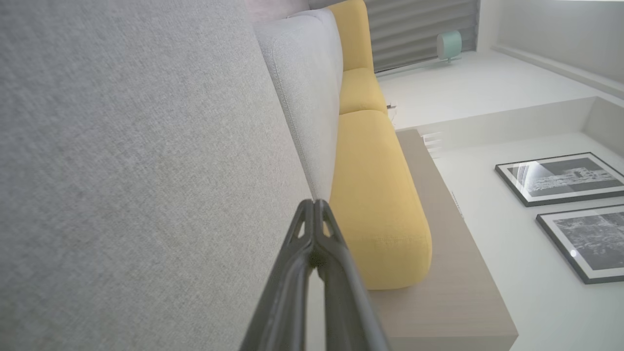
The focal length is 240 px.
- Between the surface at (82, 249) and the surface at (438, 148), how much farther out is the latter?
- 1866 millimetres.
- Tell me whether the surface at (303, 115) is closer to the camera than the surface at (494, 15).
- Yes.
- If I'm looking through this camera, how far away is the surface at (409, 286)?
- 916 millimetres.
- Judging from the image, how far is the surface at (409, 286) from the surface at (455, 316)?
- 173 millimetres.
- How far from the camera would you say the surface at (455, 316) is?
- 792 millimetres.
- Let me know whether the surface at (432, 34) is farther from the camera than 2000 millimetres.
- Yes.
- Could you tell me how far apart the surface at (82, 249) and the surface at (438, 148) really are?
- 2226 millimetres.
